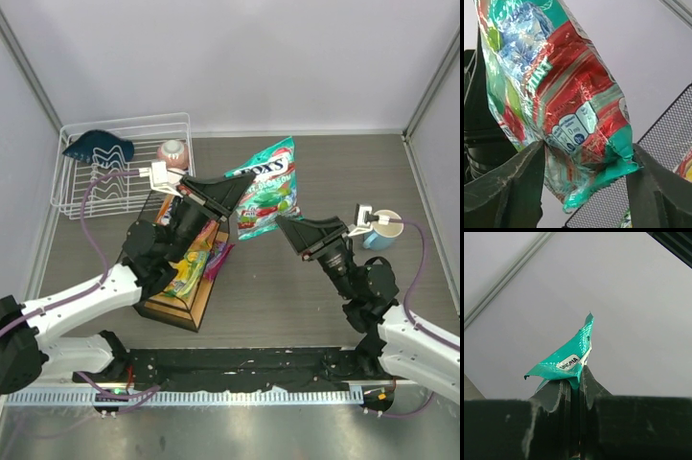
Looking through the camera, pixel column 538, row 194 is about 136 millimetres away.
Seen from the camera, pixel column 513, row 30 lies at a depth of 129 millimetres.
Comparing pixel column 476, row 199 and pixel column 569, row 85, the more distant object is pixel column 569, row 85.
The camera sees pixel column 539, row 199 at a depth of 138 millimetres.
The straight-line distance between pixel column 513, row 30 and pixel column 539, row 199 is 75 millimetres.
